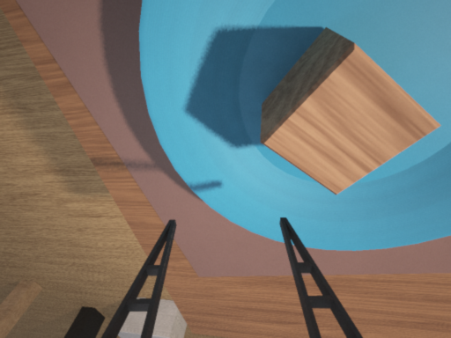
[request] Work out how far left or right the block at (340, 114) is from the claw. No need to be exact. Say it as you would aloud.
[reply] Right by forty-one millimetres.
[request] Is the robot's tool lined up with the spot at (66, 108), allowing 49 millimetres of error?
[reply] No.
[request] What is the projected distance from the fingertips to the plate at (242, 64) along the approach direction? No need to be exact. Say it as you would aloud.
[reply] Forty-three millimetres.
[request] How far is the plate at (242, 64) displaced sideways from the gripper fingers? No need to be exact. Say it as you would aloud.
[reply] Right by eight millimetres.
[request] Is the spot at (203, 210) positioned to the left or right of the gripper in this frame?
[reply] Left.
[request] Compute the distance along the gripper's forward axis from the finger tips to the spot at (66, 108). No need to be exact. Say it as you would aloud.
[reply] Sixty-eight millimetres.
